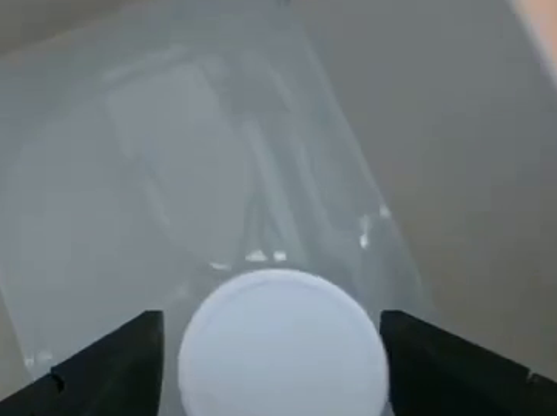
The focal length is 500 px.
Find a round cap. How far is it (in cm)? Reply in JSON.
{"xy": [187, 381], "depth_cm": 8.4}
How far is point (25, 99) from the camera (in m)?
0.166
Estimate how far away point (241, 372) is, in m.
0.084
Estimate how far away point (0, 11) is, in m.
0.151
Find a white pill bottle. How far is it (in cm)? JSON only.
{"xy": [284, 373], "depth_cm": 8.4}
